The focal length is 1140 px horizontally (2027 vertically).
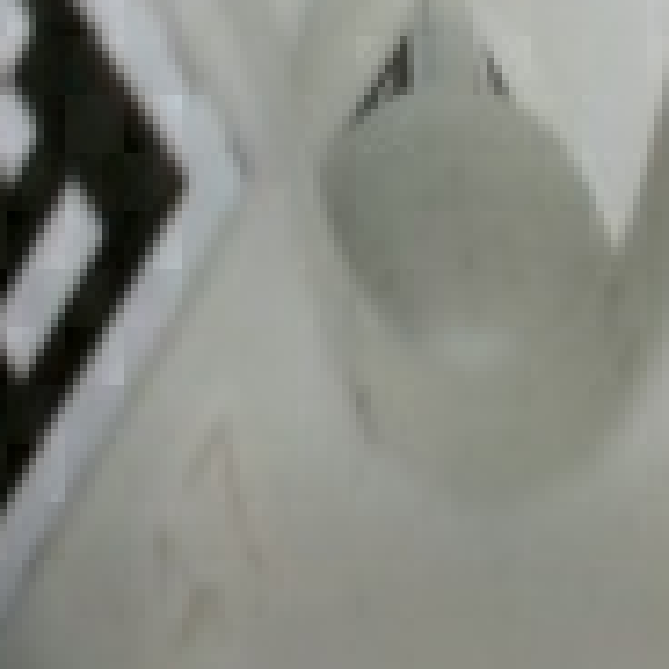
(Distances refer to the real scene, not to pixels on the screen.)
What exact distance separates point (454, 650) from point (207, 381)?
0.055 feet

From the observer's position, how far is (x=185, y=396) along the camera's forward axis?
0.066 meters

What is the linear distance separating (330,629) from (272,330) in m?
0.011

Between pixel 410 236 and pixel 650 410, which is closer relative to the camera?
pixel 650 410

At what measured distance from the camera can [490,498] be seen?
0.066 metres

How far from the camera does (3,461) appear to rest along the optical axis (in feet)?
0.221

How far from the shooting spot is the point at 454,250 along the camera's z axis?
3.74 inches

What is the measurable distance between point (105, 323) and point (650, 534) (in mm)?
31

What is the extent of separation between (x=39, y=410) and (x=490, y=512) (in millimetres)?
26

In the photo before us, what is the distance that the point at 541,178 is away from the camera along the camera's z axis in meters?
0.105

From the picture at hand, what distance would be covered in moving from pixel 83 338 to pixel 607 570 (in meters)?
0.030

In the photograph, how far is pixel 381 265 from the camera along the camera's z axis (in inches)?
3.85

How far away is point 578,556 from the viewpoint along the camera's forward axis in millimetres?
65

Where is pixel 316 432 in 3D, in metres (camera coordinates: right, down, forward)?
(-0.001, 0.003, 0.066)

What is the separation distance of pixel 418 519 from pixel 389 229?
1.49 inches

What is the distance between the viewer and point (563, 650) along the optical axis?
2.62 inches

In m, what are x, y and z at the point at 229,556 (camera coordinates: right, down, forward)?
(-0.006, 0.007, 0.068)

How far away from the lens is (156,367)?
0.066m

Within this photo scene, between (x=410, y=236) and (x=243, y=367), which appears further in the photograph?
(x=410, y=236)

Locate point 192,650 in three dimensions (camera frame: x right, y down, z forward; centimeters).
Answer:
(-0.8, 1.0, 6.9)
